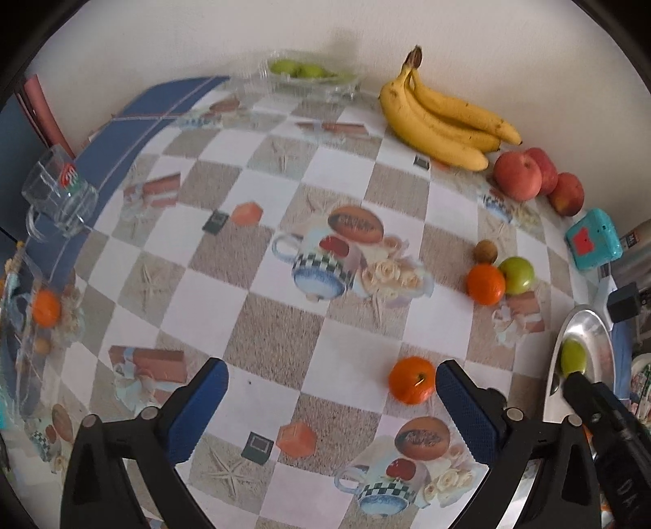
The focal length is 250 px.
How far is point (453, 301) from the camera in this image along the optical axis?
21.0cm

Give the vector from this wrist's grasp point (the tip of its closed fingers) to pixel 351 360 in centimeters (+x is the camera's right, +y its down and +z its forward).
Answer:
(1.7, 2.3, 5.6)

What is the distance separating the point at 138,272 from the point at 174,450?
0.21 meters

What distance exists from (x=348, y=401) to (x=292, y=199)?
0.19 meters

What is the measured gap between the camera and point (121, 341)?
0.17m

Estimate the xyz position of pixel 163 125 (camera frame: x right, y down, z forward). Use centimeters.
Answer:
(-26.6, -25.8, 27.0)

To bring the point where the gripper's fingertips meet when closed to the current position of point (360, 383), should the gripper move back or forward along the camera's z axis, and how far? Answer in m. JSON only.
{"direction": "forward", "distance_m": 0.050}

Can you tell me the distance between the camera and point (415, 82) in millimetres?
235

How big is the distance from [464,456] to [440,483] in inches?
1.28

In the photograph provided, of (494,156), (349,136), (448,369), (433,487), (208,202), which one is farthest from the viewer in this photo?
(494,156)

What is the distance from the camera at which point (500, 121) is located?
231 millimetres

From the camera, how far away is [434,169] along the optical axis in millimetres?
263

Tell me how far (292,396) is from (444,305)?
150 mm

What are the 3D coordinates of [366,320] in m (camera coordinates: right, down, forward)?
(0.030, 0.027, 0.199)

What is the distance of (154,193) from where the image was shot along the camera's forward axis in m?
0.22

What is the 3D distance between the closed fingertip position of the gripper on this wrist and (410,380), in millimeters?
70

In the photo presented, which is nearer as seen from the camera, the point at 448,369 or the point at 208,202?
the point at 448,369

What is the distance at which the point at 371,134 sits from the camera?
27.7cm

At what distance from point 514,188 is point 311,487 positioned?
1.295 ft

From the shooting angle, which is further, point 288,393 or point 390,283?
point 390,283

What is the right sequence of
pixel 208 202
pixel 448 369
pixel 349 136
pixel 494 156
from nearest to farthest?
pixel 448 369, pixel 208 202, pixel 349 136, pixel 494 156

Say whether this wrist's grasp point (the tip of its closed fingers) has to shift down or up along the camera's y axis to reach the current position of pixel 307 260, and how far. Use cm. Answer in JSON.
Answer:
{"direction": "up", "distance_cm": 5.7}

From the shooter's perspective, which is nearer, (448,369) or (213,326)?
(448,369)

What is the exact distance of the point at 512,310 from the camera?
213 mm

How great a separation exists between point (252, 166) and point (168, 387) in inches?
9.11

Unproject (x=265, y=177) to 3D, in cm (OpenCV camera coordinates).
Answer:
(-6.6, -11.3, 23.6)

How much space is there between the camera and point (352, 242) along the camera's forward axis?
0.22m
